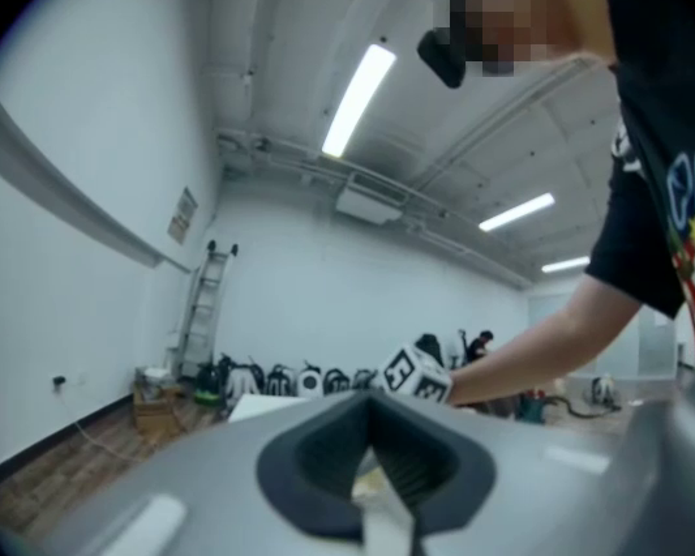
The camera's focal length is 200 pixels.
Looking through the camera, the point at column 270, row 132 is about 227cm away.
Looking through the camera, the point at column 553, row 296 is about 403cm away.
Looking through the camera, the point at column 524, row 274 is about 473cm away.
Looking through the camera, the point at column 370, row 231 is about 351cm away.
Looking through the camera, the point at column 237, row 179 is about 287cm away.
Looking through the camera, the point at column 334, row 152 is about 202cm away.
